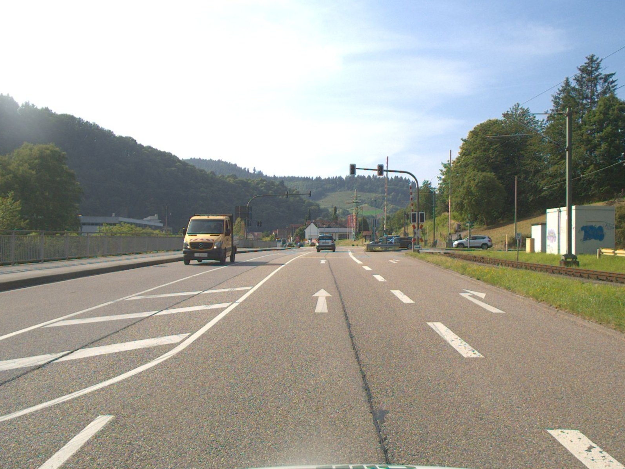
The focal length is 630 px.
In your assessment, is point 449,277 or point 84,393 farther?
point 449,277

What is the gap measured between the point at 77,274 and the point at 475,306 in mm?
13594

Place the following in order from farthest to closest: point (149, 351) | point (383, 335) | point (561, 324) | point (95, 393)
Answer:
point (561, 324) → point (383, 335) → point (149, 351) → point (95, 393)

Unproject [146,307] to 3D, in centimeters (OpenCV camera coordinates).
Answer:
(-320, 135, 1229)

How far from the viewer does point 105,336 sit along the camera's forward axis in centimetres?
888

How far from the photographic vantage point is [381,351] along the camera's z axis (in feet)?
26.3

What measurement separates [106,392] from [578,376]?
471cm

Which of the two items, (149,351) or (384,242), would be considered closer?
(149,351)

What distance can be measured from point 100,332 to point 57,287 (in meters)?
8.27

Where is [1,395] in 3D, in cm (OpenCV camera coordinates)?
(-280, 139, 579)

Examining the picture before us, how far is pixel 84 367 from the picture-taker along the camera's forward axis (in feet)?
22.7

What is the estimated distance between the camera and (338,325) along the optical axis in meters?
10.1

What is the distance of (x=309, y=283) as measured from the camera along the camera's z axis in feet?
60.7

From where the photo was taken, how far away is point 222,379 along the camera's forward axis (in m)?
6.43

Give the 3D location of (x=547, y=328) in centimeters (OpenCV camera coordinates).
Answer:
(366, 139, 972)

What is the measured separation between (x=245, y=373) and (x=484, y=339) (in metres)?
3.75

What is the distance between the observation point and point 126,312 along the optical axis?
11.5 metres

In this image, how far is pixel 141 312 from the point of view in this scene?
11.5m

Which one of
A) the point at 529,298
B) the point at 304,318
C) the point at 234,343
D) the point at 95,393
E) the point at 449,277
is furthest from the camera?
the point at 449,277

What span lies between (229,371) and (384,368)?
66.5 inches

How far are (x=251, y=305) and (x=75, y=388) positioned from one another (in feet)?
22.3

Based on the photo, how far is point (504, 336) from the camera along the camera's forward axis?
352 inches

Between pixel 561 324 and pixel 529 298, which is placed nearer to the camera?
pixel 561 324
